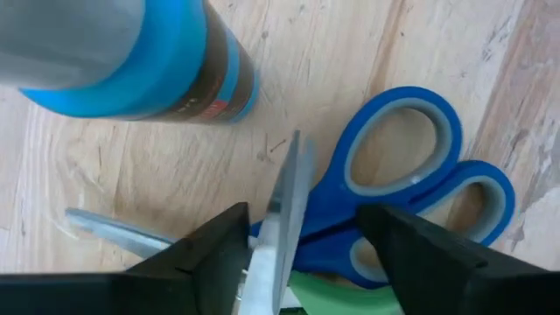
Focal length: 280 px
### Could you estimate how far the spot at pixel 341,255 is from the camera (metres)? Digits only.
0.113

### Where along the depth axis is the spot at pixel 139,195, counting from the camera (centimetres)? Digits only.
13.0

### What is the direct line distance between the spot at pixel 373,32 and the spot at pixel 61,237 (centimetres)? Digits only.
17.0

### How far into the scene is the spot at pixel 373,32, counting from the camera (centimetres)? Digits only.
11.3

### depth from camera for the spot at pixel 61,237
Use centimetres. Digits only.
13.6

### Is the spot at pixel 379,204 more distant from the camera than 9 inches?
no

